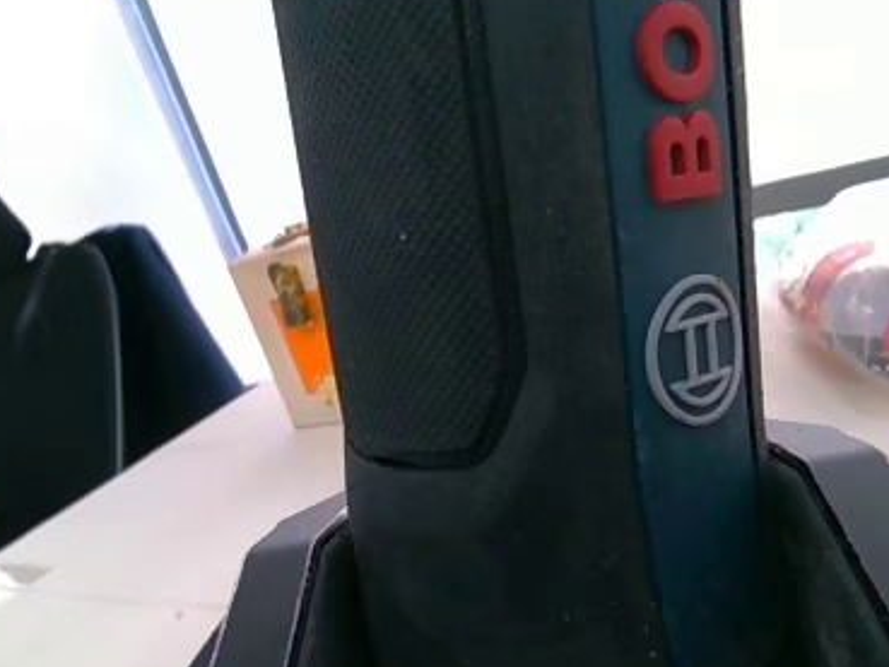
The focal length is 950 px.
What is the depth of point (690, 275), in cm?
6.7
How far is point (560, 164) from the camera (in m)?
0.06
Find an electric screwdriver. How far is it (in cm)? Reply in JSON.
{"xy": [514, 58], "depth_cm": 6.0}
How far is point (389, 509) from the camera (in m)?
0.07
